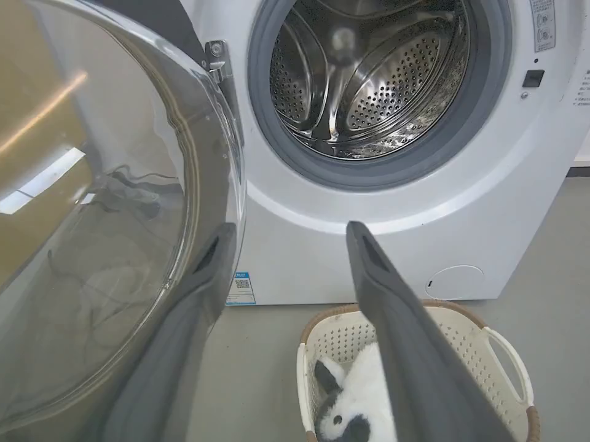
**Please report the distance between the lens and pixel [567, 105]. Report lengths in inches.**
14.7 inches

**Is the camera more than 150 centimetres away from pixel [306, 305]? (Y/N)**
N

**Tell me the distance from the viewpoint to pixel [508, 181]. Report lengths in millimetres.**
450 millimetres

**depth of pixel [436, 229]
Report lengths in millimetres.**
517 millimetres

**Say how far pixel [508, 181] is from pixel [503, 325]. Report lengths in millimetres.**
345 millimetres

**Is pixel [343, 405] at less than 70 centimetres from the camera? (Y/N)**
Y

